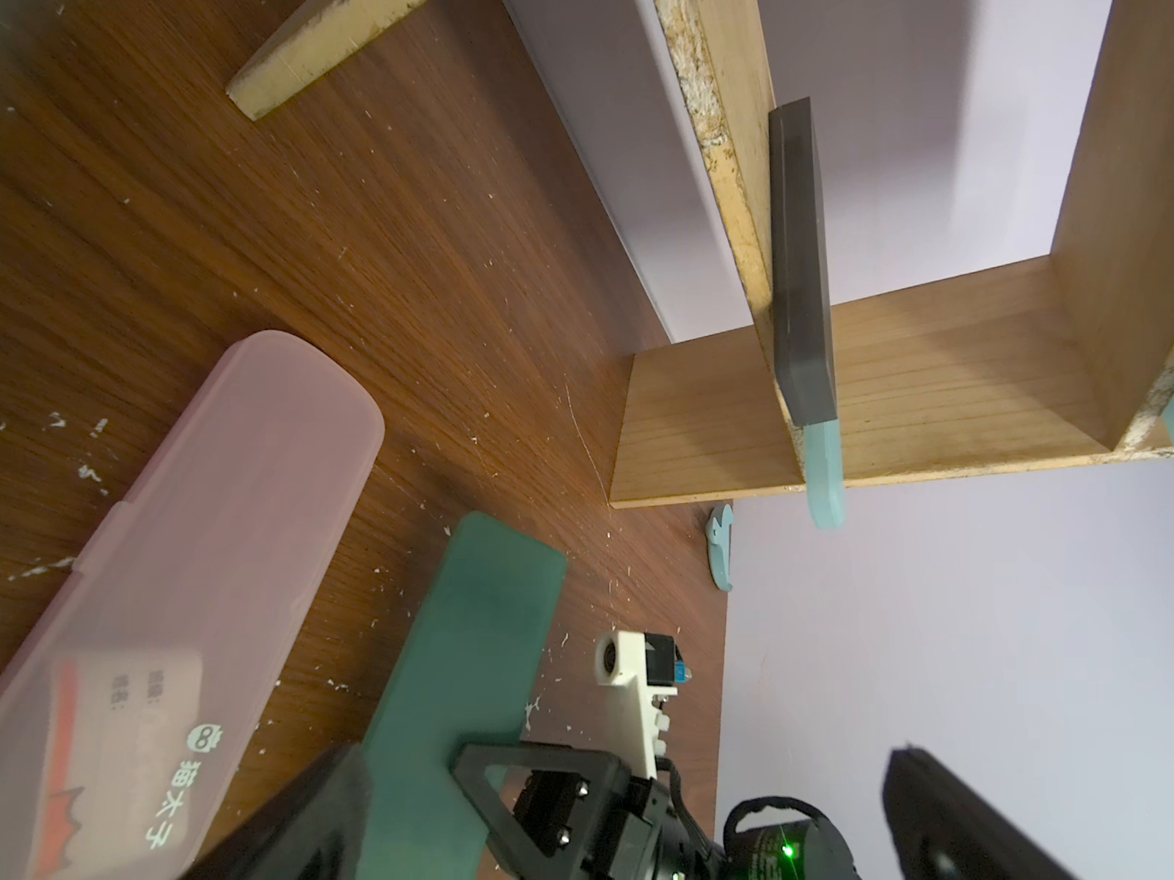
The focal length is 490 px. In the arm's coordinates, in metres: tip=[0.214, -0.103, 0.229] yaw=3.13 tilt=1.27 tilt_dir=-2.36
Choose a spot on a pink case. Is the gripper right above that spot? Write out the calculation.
Pink case: pixel (86, 771)
Going straight down, the gripper lands at: (128, 703)
Error right in the image: about -0.007 m
Error up in the image: about -0.019 m
Image right, in the arm's axes = (cos(yaw), sin(yaw)) = (cos(3.13), sin(3.13)) = (-1.000, 0.012)
Image up, in the arm's axes = (-sin(yaw), cos(yaw)) = (-0.012, -1.000)
Move = error right * image right + error up * image up = -0.007 * (-1.000, 0.012) + (-0.019) * (-0.012, -1.000) = (0.007, 0.019) m
New position = tip + move = (0.214, -0.103) + (0.007, 0.019) = (0.221, -0.084) m
Length of the move = sqrt(0.007^2 + 0.019^2) = 0.02025 m
Lined up (within 0.02 m)? 0.02025 >= 0.02, so no
